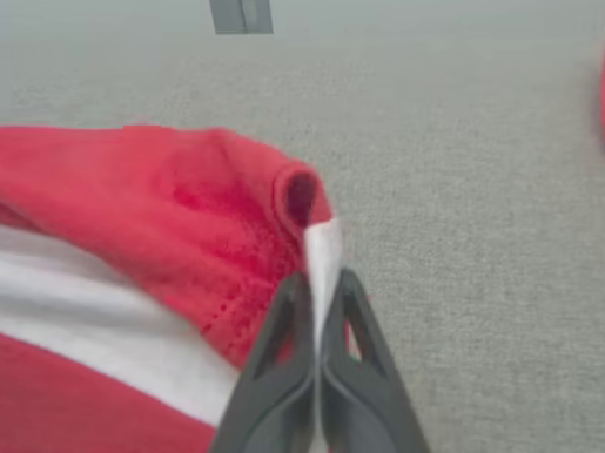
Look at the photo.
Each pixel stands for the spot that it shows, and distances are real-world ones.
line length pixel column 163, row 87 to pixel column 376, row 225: 18.7 cm
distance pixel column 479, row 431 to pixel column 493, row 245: 7.7 cm
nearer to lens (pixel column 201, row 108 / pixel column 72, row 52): Pixel column 201, row 108
